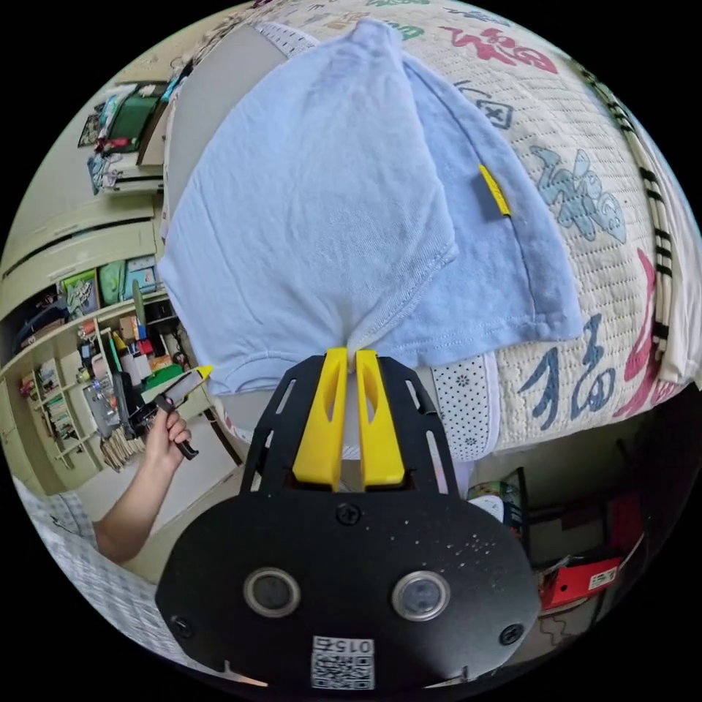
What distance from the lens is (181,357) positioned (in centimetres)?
212.2

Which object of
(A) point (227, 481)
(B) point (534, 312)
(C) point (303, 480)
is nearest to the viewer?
(C) point (303, 480)

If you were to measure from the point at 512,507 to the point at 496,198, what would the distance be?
3.947 ft

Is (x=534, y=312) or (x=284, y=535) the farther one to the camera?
(x=534, y=312)

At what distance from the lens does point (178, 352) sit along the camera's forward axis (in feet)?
6.912

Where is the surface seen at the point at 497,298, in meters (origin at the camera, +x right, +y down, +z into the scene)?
(0.122, -0.049, 0.145)

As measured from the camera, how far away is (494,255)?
0.135 meters

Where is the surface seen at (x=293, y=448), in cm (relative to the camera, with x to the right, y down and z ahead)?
(-2.1, 3.2, 6.7)

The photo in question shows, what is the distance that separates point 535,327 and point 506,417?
94 millimetres

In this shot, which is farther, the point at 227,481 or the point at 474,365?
the point at 227,481

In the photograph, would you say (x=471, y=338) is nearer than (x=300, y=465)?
No

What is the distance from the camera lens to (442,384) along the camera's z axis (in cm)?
18.5

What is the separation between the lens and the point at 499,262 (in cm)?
13.5

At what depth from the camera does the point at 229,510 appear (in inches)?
1.66

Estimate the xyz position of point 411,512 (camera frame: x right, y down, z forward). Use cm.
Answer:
(1.5, 4.2, 4.5)

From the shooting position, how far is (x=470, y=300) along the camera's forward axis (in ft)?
0.509

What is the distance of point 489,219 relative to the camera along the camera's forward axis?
125mm

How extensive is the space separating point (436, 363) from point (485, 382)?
0.053m

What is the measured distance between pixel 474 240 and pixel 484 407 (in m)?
0.152

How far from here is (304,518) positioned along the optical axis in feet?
0.143

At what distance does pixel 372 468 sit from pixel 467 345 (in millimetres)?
148

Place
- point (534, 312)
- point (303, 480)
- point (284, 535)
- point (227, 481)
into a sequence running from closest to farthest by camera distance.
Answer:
point (284, 535) < point (303, 480) < point (534, 312) < point (227, 481)

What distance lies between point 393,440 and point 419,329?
12.7cm
